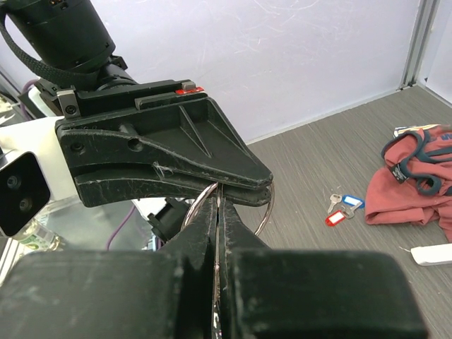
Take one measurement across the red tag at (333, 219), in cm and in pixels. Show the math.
Actual size ≈ 4.3 cm
Endpoints: (327, 224), (343, 213)
Size in the image = √((343 − 327)² + (224 − 213)²) = 19 px
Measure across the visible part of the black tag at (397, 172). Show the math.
Actual size ≈ 3.5 cm
Endpoints: (393, 166), (403, 181)
Size in the image = √((403 − 393)² + (181 − 166)²) = 18 px
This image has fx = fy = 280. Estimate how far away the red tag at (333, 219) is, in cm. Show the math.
Depth = focal length × actual size ÷ size in the image = 280 × 4.3 ÷ 19 = 63.4 cm
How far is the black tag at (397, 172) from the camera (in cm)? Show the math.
Depth = focal length × actual size ÷ size in the image = 280 × 3.5 ÷ 18 = 54.4 cm
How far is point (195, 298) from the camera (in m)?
0.054
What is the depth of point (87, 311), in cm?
3.0
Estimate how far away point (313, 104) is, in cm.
84.6
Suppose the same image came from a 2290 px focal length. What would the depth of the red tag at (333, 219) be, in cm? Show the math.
Depth = focal length × actual size ÷ size in the image = 2290 × 4.3 ÷ 19 = 518.3 cm
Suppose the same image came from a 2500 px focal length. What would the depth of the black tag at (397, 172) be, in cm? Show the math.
Depth = focal length × actual size ÷ size in the image = 2500 × 3.5 ÷ 18 = 486.1 cm
